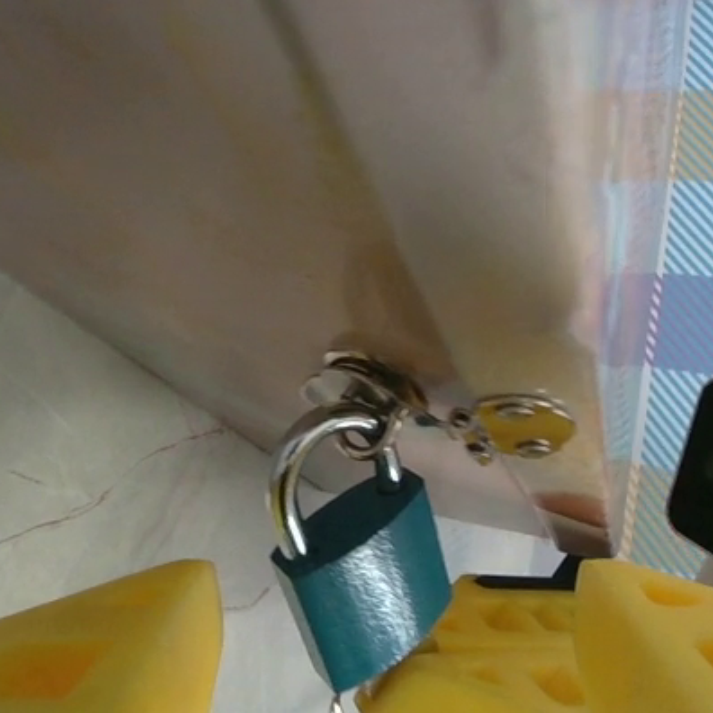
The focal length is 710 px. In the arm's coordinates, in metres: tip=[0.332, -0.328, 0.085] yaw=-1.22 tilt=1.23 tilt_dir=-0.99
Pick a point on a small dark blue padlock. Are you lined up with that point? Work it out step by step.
Small dark blue padlock: at (362, 571)
Where the gripper would land if lowered straight down: (324, 582)
Offset right in the image ≈ 0.005 m
Offset up in the image ≈ 0.000 m
Image right, in the arm's axes = (cos(yaw), sin(yaw)) = (cos(-1.22), sin(-1.22)) = (0.344, -0.939)
Image up, in the arm's axes = (-sin(yaw), cos(yaw)) = (0.939, 0.344)
Move = offset right · image right + offset up · image up = 0.005 · (0.344, -0.939) + 0.000 · (0.939, 0.344) = (0.002, -0.005) m
New position = tip + move = (0.332, -0.328) + (0.002, -0.005) = (0.334, -0.333) m
Distance to move = √(0.002² + (-0.005)²) = 0.005 m
Lined up (within 0.02 m)? 0.005 < 0.02, so yes
